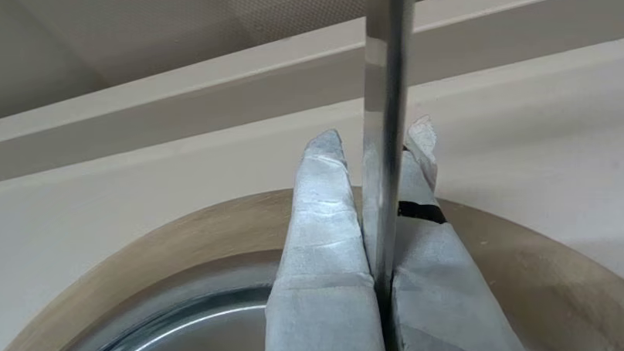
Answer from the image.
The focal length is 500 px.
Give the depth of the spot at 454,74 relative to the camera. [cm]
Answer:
It's about 18.6 cm away.
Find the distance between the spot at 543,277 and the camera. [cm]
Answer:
About 14.2 cm from the camera.
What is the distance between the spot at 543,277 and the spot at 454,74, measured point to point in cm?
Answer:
It's about 8.2 cm.
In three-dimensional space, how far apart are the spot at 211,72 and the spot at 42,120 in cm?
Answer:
I get 8.6 cm.
